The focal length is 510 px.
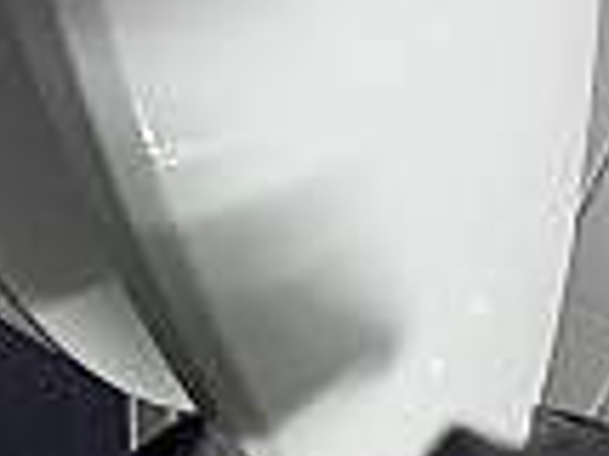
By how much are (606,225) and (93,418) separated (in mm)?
885

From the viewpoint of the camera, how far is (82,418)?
0.898 m

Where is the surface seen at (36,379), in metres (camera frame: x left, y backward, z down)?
(0.419, -0.780, 0.236)

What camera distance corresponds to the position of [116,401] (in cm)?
95.7

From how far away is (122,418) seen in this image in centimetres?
98.3

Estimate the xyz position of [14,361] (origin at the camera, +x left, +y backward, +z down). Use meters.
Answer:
(0.428, -0.733, 0.197)

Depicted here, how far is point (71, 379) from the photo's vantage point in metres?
0.836

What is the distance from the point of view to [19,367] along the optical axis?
74.4 cm

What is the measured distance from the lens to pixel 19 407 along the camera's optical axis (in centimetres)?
77.1

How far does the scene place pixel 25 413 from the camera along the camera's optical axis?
784 mm

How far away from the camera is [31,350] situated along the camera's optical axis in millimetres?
751

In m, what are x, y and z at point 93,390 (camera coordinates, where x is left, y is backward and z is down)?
(0.377, -0.896, 0.290)

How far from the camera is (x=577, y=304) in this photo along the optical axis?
17.40 inches
